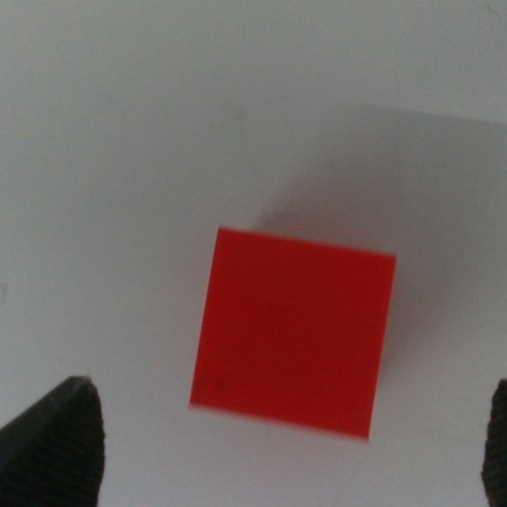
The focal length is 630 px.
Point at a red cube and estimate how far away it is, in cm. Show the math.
Position in the image: (293, 334)
Endpoints: (278, 421), (308, 241)
Size in the image = sqrt((308 - 278)^2 + (421 - 241)^2) = 182 px
Physical size ≈ 4.9 cm
Depth = focal length * physical size / size in the image = 630 * 4.9 / 182 = 17.0 cm
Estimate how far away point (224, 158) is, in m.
0.224
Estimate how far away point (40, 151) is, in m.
0.232
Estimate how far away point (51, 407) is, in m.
0.101
